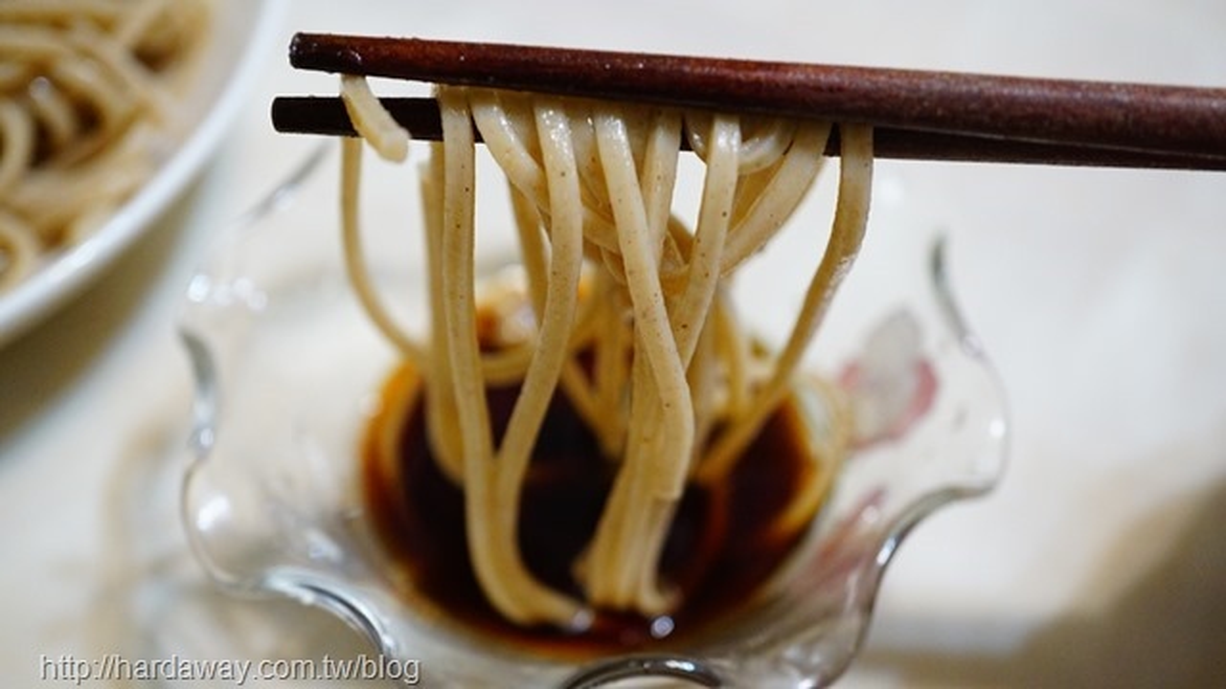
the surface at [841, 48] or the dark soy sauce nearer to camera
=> dark soy sauce
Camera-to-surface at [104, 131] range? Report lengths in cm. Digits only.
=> 36.7
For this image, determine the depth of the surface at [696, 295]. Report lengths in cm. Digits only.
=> 25.5
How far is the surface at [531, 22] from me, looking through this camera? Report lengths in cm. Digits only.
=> 40.4
